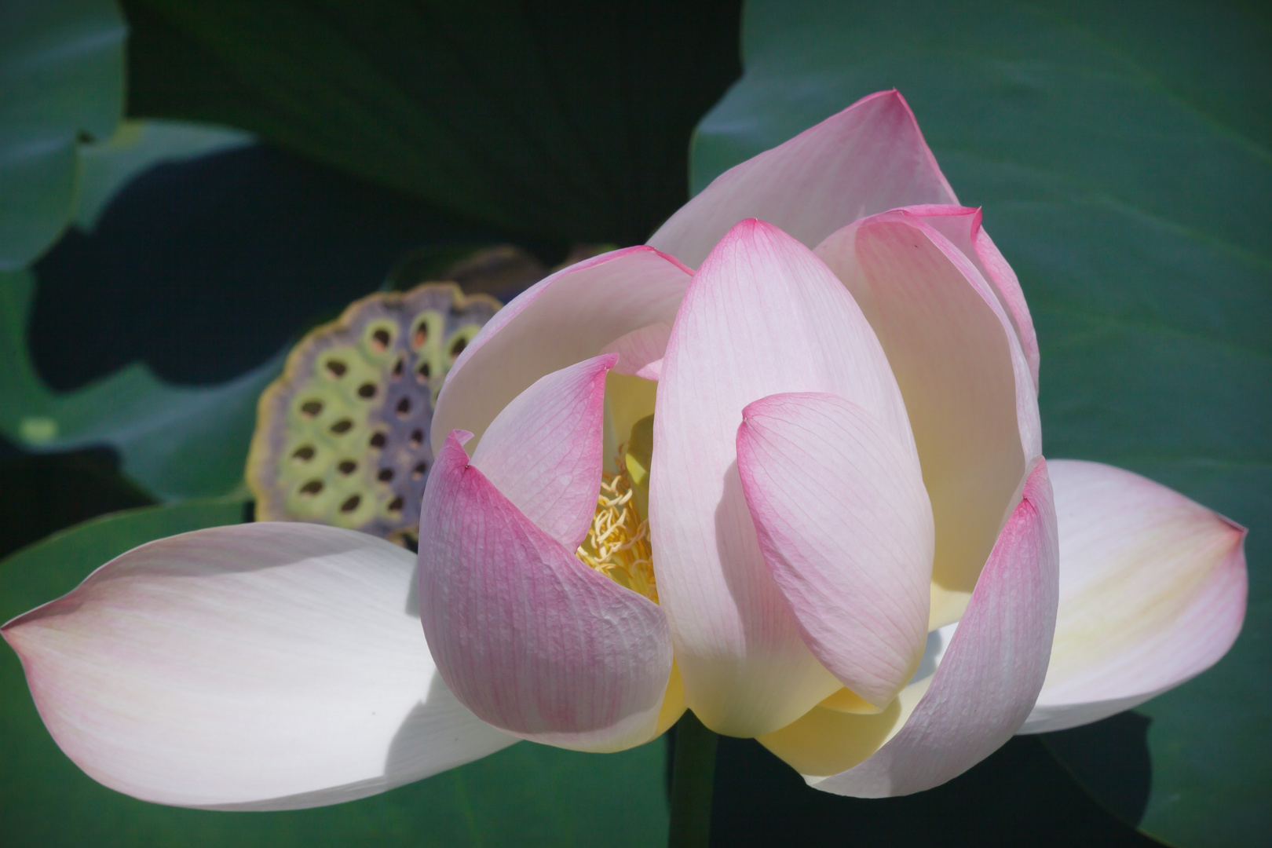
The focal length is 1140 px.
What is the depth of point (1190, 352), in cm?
29.4
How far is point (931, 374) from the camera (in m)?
0.227
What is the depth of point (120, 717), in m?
0.222
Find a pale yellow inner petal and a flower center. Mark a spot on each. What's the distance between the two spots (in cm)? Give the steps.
Pale yellow inner petal: pixel (841, 735), depth ≈ 21.9 cm
Flower center: pixel (619, 535), depth ≈ 24.7 cm
Difference in the image plane ≈ 5.6 cm
Depth difference = 24.7 − 21.9 = 2.8 cm
Distance = √(difference in the image plane² + depth difference²) = √(5.6² + 2.8²) = 6.3 cm
